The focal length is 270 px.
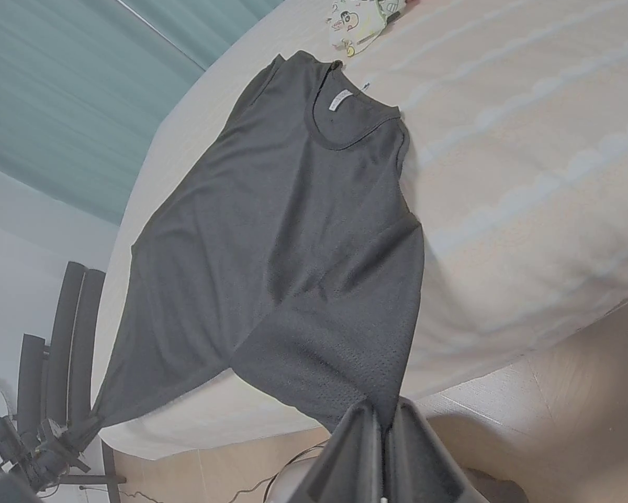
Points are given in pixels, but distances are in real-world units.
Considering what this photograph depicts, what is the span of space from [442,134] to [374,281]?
0.135 m

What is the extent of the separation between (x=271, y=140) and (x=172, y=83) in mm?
1708

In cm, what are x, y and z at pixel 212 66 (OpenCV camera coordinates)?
(-53.2, -89.1, 118.2)

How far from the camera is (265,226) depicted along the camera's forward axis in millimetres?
297

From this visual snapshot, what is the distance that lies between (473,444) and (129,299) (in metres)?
0.764

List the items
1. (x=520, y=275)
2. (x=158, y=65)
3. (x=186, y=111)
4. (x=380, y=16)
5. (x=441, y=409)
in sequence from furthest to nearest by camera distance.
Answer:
(x=158, y=65) → (x=186, y=111) → (x=441, y=409) → (x=380, y=16) → (x=520, y=275)

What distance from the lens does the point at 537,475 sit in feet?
0.926

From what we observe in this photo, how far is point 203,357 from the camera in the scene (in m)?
0.296

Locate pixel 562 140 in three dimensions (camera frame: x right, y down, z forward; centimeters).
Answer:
(16.5, -8.0, 12.9)

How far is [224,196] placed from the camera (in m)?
0.391

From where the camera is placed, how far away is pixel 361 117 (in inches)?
10.17

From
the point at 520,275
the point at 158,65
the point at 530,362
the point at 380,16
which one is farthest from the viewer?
the point at 158,65

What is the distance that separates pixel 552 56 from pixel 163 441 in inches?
29.40

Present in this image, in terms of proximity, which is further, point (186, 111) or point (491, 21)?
point (186, 111)

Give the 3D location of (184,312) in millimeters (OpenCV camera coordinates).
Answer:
(-178, 80, 358)

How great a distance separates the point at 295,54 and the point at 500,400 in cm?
71.6

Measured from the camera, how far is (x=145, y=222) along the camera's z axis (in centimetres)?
69.4

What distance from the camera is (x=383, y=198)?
0.649 ft

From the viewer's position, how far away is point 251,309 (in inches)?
10.41

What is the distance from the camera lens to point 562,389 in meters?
0.318

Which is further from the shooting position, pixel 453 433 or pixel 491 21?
pixel 453 433

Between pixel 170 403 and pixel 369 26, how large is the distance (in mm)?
578
